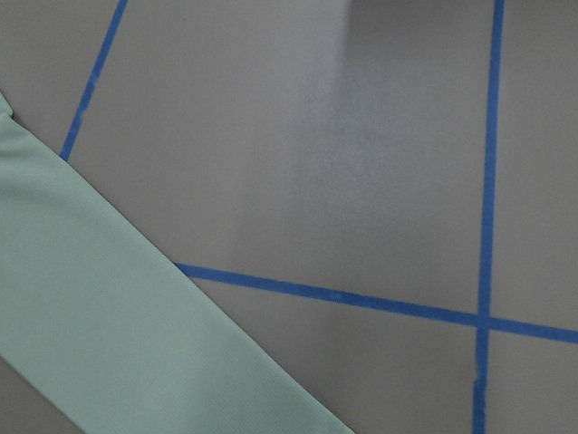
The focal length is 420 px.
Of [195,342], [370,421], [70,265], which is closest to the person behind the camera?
[370,421]

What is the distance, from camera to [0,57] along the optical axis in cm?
45.0

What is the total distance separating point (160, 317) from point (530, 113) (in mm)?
385

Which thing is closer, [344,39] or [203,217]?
[203,217]

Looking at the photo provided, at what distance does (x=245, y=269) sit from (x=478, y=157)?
0.772 feet

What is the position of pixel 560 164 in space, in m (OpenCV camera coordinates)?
(0.245, -0.047, 0.377)

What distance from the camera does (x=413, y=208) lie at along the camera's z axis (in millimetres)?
374

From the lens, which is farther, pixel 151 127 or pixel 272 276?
pixel 151 127

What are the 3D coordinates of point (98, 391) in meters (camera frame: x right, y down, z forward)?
(-0.157, 0.144, 0.346)

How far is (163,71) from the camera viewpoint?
432 millimetres

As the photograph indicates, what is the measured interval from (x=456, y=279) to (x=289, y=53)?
0.891ft

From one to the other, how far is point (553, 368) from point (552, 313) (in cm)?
4.3

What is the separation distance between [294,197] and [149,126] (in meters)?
0.16

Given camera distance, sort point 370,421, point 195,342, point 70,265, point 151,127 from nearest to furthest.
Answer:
point 370,421 < point 195,342 < point 70,265 < point 151,127

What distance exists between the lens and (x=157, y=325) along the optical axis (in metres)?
0.36

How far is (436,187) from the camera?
1.240ft

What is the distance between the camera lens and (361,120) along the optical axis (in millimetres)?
402

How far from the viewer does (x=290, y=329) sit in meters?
0.35

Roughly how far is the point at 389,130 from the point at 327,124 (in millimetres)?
59

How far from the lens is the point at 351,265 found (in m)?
0.36

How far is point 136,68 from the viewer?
43.5cm

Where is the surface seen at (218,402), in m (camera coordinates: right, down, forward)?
(-0.057, 0.150, 0.338)

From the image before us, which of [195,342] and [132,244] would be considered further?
[132,244]
